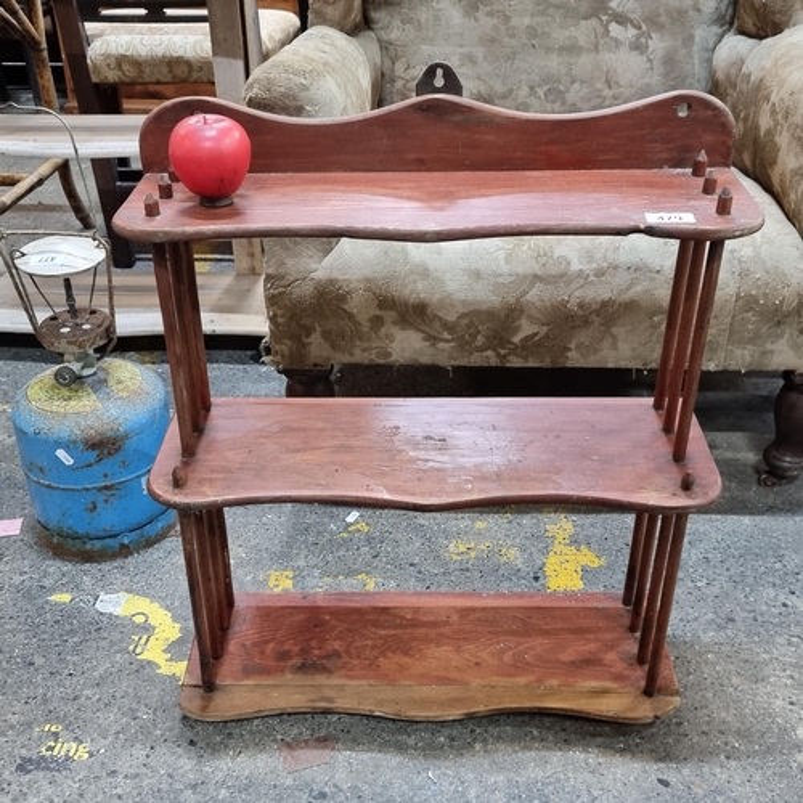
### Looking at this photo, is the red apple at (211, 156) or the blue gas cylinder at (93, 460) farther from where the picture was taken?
blue gas cylinder

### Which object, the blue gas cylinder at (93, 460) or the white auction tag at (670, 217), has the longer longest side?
blue gas cylinder

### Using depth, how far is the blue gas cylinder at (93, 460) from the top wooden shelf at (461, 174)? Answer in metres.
0.60

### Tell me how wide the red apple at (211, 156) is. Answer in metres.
0.09

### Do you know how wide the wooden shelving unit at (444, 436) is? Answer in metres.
0.63

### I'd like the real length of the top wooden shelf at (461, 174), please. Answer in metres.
0.58

